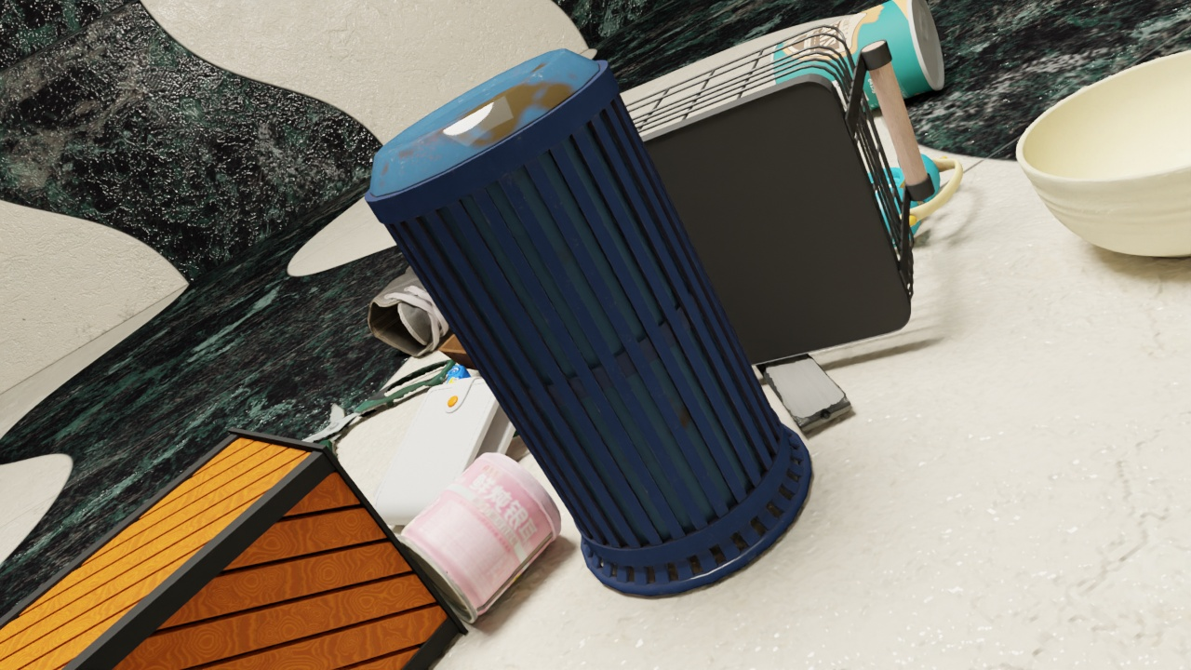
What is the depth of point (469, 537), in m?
0.46
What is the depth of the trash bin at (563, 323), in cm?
43.6
